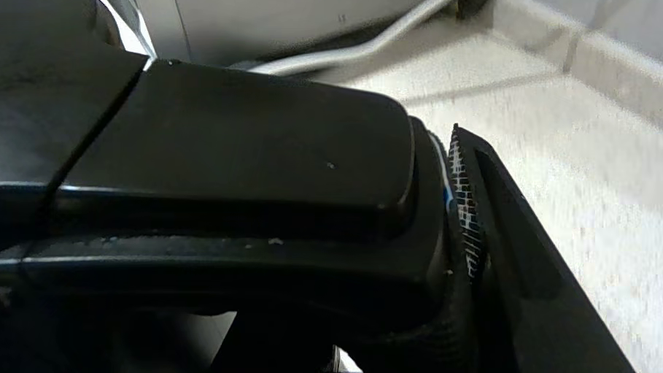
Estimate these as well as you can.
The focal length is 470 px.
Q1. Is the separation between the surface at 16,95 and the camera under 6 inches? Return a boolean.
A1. true

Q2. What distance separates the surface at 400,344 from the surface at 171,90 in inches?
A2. 2.0

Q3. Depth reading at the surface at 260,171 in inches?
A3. 2.6

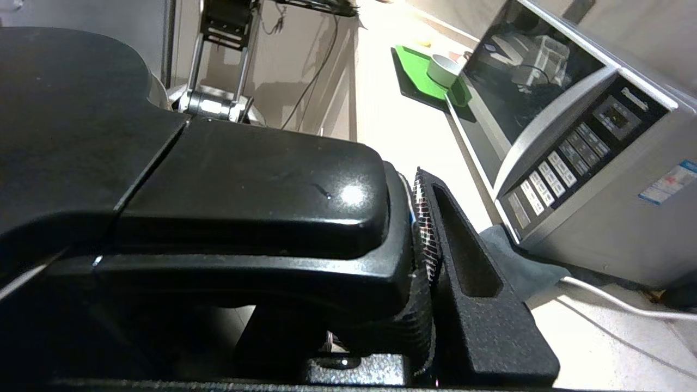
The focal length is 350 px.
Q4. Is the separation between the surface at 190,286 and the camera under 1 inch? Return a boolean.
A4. false

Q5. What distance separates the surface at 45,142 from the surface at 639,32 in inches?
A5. 45.3

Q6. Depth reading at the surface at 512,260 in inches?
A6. 20.1

